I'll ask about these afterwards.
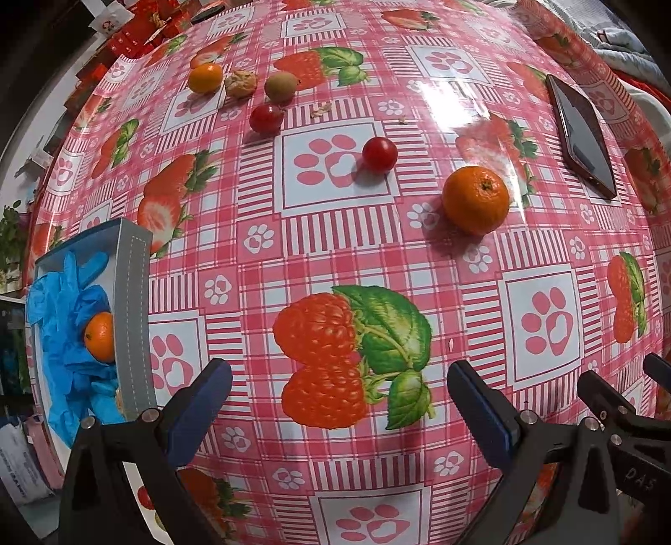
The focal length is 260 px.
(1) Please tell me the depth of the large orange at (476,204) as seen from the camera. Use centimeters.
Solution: ~11.4 cm
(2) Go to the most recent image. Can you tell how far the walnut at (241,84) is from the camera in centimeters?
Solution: ~15.4 cm
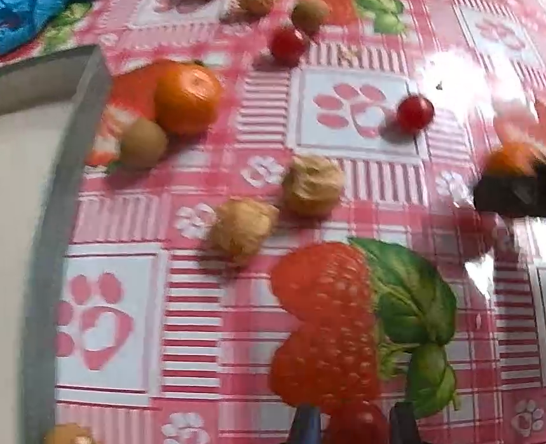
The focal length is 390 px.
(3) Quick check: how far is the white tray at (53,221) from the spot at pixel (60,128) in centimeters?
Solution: ~7.9 cm
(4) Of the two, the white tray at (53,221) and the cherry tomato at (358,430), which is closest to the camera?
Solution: the cherry tomato
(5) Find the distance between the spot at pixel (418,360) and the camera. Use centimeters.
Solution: ~15.5 cm
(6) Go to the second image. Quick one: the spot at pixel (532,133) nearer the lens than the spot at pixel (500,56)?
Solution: yes
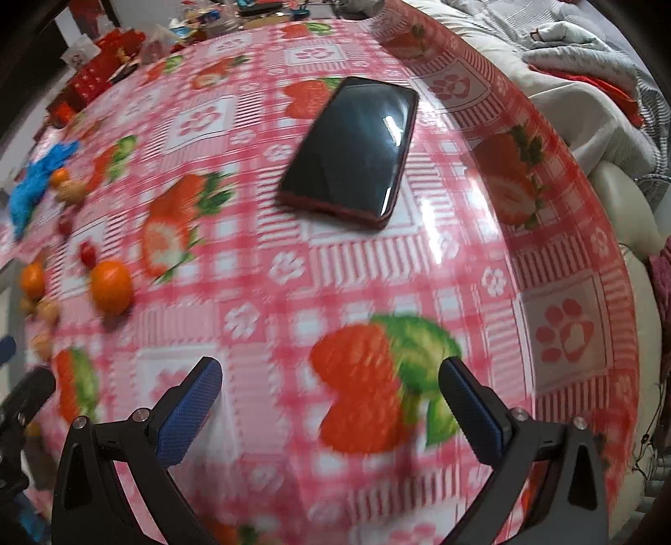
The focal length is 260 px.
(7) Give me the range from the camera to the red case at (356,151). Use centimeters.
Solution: ~16.2 cm
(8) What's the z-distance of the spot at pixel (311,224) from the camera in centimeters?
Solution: ~15.9 cm
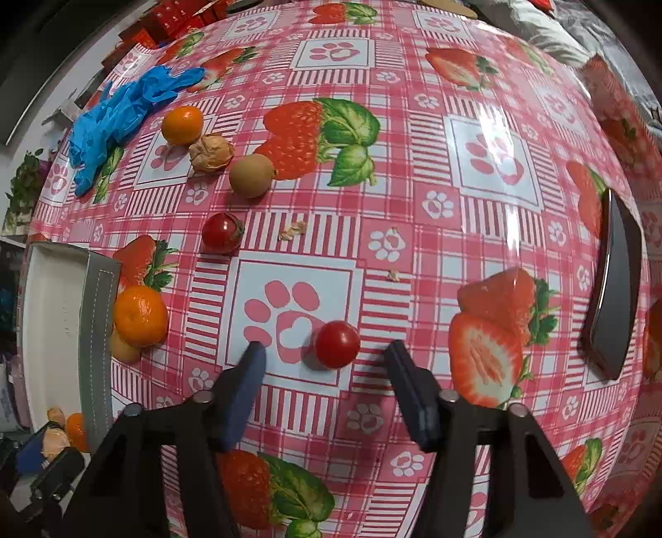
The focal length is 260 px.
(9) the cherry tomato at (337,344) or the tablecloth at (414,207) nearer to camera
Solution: the cherry tomato
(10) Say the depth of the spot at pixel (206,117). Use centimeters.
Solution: ~17.3 cm
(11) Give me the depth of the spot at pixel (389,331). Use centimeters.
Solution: ~12.8 cm
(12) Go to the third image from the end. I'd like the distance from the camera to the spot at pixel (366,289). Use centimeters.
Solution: ~17.0 cm
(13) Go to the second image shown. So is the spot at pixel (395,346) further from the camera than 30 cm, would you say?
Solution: no
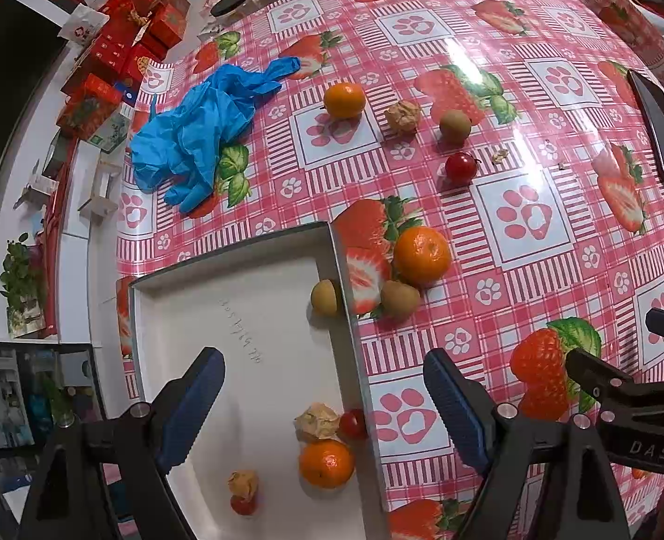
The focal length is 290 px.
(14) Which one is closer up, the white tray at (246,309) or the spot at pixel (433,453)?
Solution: the spot at pixel (433,453)
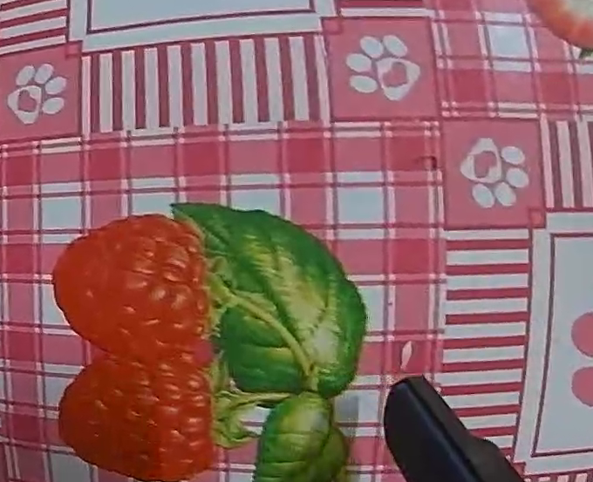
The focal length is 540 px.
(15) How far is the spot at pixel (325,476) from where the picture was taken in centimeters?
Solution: ~13.8 cm
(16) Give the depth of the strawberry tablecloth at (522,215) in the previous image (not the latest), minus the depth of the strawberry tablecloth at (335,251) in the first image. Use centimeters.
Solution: 3.3 cm
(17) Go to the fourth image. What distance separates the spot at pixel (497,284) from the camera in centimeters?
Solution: ~12.3 cm
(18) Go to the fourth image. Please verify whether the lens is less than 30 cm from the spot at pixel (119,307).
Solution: yes
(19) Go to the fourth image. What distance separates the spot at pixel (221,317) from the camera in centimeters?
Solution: ~14.1 cm
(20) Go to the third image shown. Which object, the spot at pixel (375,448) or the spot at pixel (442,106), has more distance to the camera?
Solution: the spot at pixel (442,106)
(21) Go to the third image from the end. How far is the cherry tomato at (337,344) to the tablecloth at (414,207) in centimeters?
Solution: ~8.8 cm
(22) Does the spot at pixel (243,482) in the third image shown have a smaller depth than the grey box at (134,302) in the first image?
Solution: yes
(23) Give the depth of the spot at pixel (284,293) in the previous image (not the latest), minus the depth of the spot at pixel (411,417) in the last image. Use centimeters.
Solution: 11.7 cm
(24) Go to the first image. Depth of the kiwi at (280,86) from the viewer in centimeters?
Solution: ~15.1 cm
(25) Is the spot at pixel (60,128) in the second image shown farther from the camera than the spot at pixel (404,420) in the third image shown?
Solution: yes
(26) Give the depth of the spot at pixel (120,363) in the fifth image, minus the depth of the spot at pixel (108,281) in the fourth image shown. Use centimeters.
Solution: 86.5 cm
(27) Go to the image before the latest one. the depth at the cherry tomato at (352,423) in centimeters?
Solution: ~17.5 cm
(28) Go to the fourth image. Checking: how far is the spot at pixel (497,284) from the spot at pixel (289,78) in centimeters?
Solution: ~22.6 cm
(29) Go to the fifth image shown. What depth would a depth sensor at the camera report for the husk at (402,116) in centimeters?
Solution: ~19.4 cm
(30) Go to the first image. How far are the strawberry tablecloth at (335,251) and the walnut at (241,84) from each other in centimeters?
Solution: ~16.7 cm
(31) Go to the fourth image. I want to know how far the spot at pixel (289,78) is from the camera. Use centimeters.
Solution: ~16.8 cm
